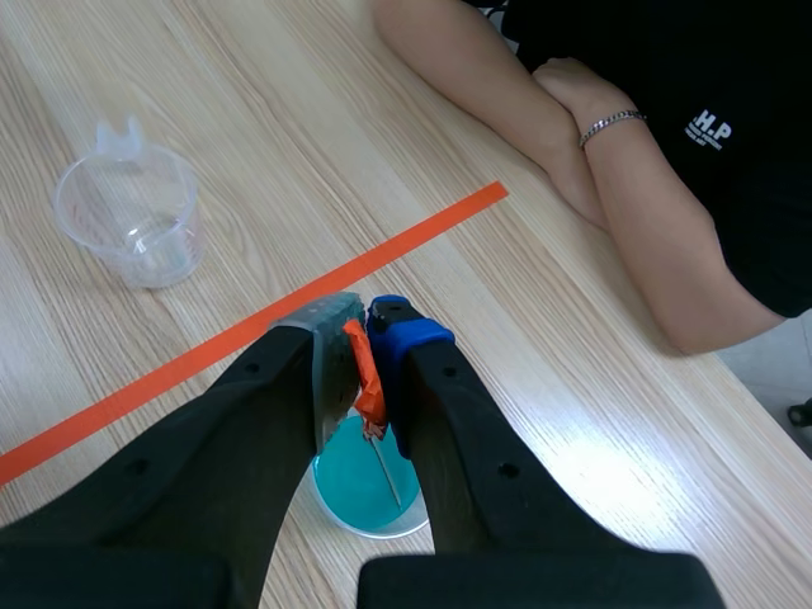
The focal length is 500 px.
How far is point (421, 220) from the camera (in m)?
0.48
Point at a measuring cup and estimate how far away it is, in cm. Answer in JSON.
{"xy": [124, 199], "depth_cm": 40.9}
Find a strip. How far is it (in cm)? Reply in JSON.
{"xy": [34, 451], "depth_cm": 36.0}
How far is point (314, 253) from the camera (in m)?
0.45
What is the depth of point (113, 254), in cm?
34.5
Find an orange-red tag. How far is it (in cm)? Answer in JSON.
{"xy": [371, 405], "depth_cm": 10.4}
